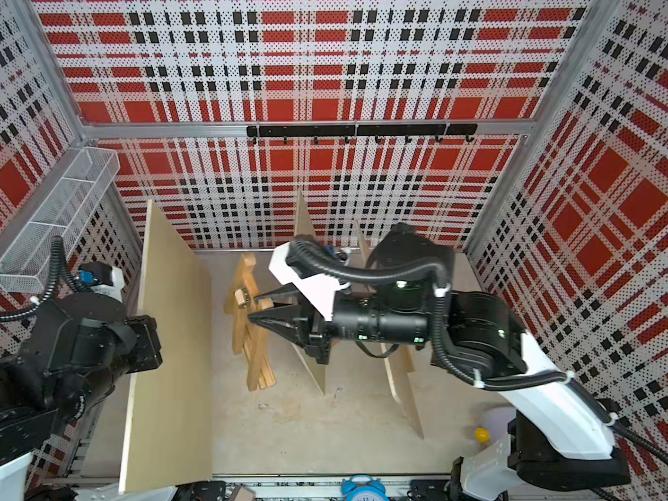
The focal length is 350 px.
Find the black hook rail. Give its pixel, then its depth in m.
(439, 131), 0.909 m
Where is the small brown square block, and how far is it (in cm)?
(241, 498), 73.6 cm
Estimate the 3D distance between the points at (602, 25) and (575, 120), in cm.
18.3
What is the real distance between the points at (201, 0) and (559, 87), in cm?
83.5
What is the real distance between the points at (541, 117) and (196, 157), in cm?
91.5
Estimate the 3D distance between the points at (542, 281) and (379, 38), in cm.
73.2
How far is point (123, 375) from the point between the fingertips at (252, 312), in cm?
17.6
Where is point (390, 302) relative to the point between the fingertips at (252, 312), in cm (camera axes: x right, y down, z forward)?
14.3, -1.9, -10.6
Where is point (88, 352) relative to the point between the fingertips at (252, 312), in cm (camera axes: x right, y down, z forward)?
-14.2, 2.8, -11.2
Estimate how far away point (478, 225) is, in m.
1.17
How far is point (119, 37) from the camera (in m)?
0.76
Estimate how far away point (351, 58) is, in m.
0.80
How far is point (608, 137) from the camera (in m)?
0.73
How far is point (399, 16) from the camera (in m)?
0.74
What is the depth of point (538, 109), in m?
0.88
